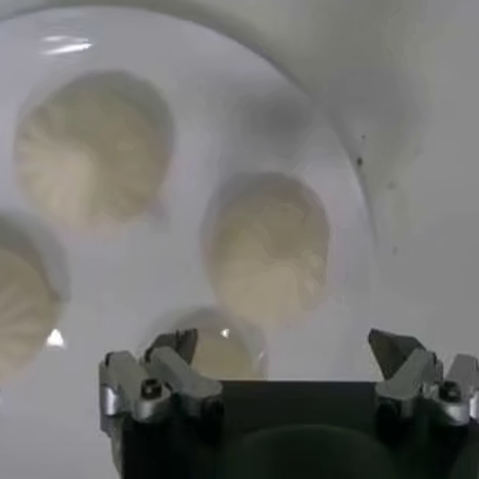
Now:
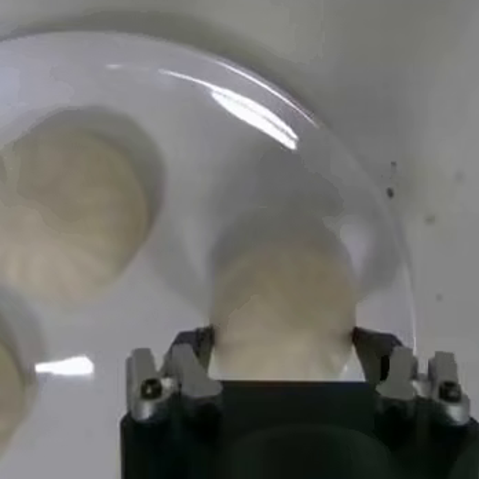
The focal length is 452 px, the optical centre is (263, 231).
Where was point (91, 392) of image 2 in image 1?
[107, 311]
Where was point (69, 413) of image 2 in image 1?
[88, 328]
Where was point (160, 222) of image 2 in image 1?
[169, 171]
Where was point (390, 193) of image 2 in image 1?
[359, 161]
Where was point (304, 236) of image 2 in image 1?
[288, 189]
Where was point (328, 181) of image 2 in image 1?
[309, 144]
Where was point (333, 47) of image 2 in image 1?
[319, 32]
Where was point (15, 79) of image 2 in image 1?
[54, 41]
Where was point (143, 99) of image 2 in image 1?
[160, 66]
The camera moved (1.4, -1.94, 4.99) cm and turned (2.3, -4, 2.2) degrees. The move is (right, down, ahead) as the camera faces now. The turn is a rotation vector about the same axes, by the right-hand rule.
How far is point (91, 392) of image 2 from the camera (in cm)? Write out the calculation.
In image 1: (107, 311)
Lens distortion: small
Without the rotation = (107, 311) rotated by (-2.3, 4, -2.2) degrees = (144, 333)
Disparity in y = 333 - 392 = -59 px
Pixels from centre = 333 - 231 = 102 px
Depth = (focal length * move down - pixels from centre * move ahead) / disparity = (452 * (-1.94) - 102 * 4.99) / (-59) = (-876.88 - 508.98) / (-59) = -1385.86 / (-59) = 23.5 cm
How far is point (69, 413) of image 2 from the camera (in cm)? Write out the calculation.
In image 1: (88, 328)
Lens distortion: small
Without the rotation = (88, 328) rotated by (-2.3, 4, -2.2) degrees = (126, 351)
Disparity in y = 351 - 413 = -62 px
Pixels from centre = 351 - 231 = 120 px
Depth = (focal length * move down - pixels from centre * move ahead) / disparity = (452 * (-1.94) - 120 * 4.99) / (-62) = (-876.88 - 598.8) / (-62) = -1475.68 / (-62) = 23.8 cm
